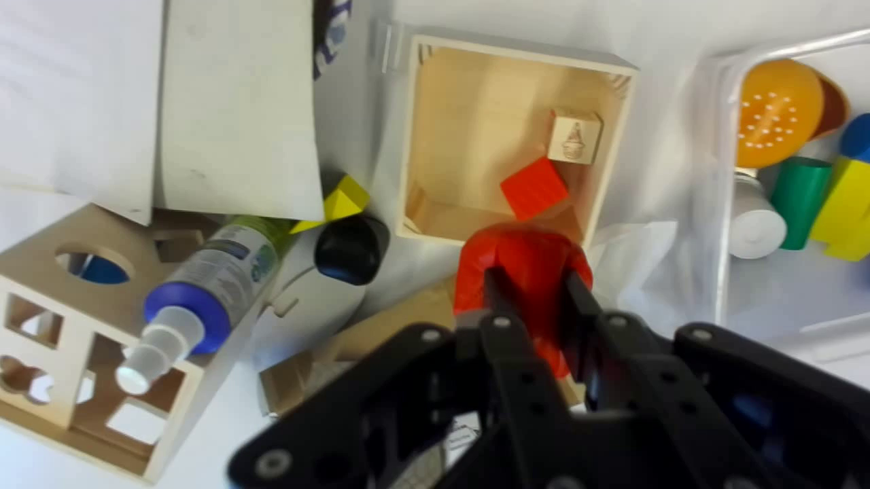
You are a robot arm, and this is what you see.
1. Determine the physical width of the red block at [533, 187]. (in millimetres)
40 millimetres.
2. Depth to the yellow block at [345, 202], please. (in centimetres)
37.0 centimetres.
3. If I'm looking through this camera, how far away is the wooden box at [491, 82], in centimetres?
35.0 centimetres.
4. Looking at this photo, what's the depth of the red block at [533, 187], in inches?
13.8 inches.
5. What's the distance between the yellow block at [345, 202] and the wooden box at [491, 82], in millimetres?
136 millimetres.
